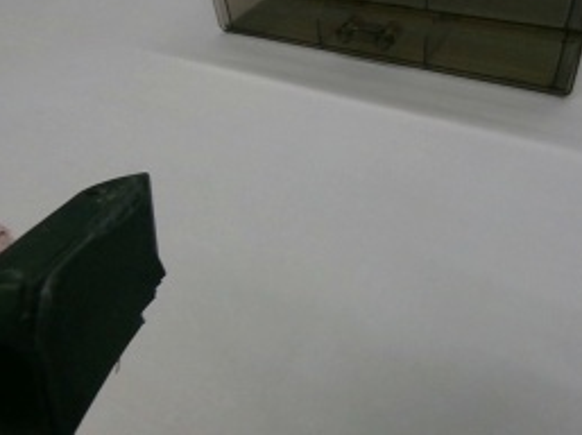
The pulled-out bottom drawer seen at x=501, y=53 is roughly 3 cm across.
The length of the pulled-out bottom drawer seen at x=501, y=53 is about 22 cm.
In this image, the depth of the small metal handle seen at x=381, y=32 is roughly 29 cm.
